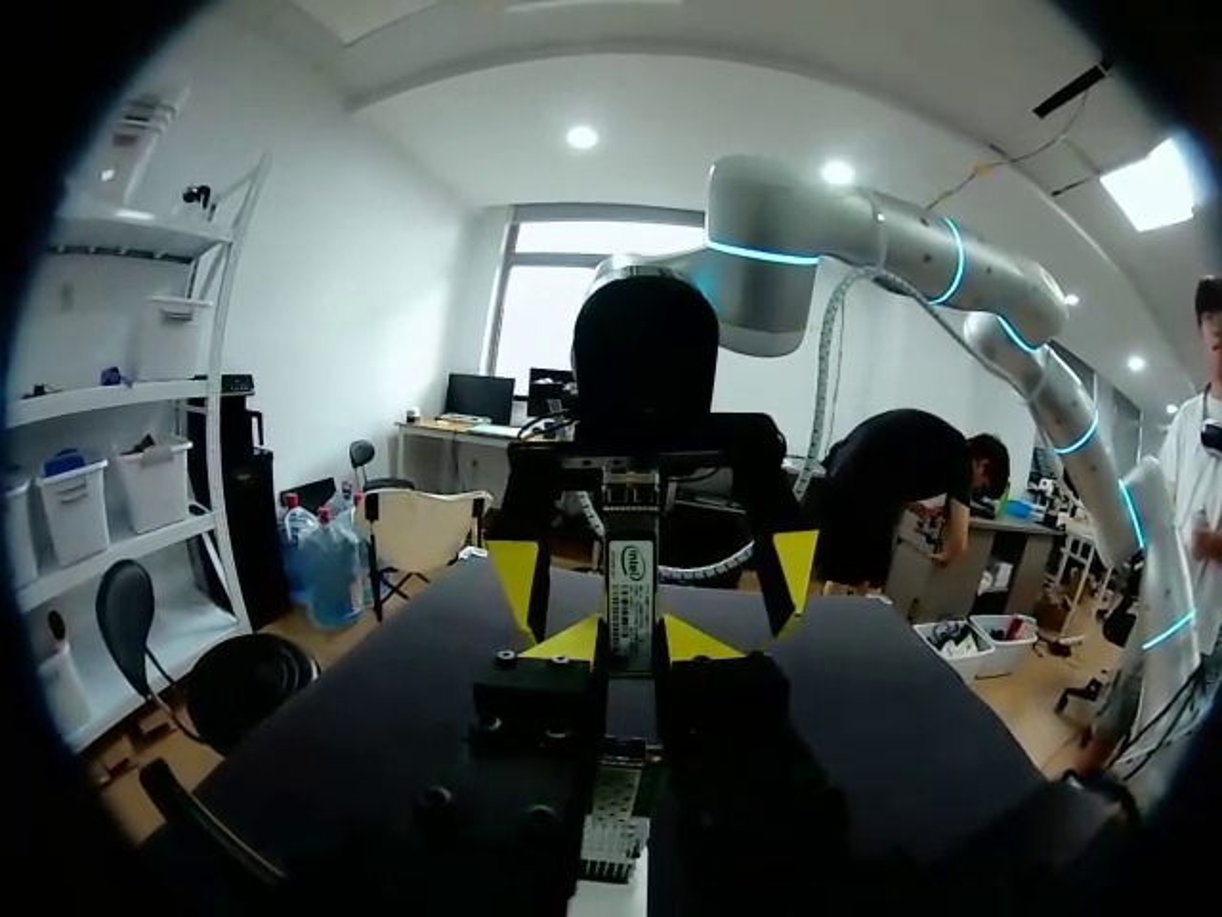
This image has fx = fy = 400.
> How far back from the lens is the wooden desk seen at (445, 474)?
118.6 inches.
